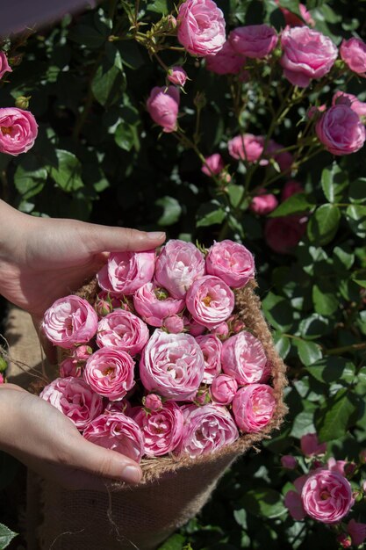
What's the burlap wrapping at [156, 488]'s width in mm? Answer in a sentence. That'd be about 195mm.
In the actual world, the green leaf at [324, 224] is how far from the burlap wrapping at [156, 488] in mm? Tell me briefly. About 295mm apart.
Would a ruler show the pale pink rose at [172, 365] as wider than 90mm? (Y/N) N.
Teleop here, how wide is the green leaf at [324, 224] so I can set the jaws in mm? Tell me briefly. Maybe 26mm.
